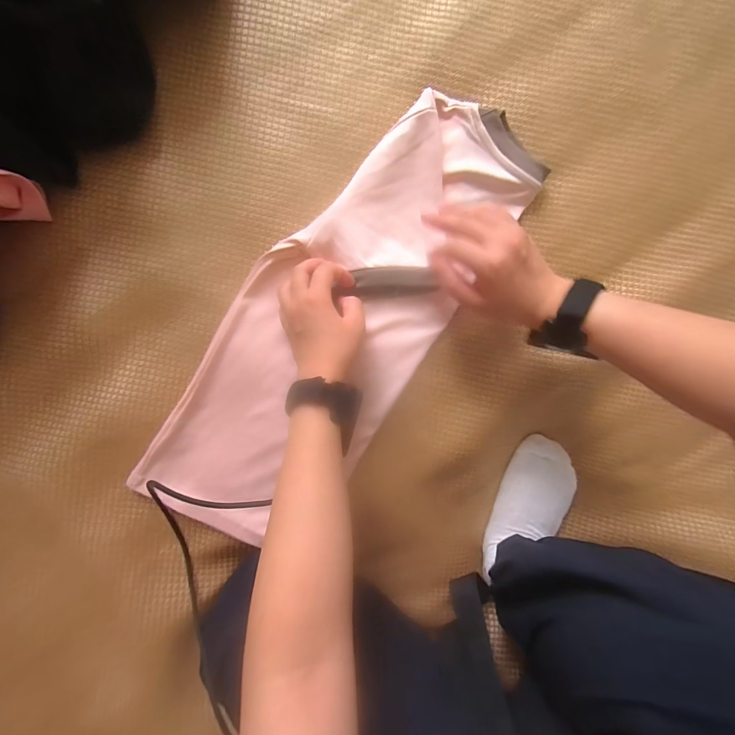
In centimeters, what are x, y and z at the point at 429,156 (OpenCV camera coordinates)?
(6.2, -20.9, 36.7)

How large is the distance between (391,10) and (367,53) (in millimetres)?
47

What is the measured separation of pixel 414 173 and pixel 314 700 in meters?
0.426

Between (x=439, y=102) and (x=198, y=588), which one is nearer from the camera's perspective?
(x=439, y=102)

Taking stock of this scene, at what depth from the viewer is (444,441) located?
41.5 centimetres

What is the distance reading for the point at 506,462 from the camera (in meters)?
0.458

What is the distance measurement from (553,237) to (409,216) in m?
0.160

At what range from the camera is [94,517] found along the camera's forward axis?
396mm

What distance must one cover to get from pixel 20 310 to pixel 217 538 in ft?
1.030

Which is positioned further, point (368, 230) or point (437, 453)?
point (437, 453)

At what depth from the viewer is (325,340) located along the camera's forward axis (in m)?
0.325

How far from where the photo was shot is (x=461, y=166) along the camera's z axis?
15.00 inches

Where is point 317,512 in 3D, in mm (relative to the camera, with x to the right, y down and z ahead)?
(-38, 109, 277)

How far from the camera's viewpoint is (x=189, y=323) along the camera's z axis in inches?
15.12

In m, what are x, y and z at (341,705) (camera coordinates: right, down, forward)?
(-0.016, 0.206, 0.225)

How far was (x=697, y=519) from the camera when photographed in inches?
17.16

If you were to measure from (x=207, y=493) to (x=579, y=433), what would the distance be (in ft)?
1.427

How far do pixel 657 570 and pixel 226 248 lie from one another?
1.426 feet

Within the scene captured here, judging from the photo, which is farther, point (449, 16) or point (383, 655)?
point (383, 655)

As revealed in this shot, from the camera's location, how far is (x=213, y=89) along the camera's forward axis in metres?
0.363

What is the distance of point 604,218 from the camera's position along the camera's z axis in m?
0.398
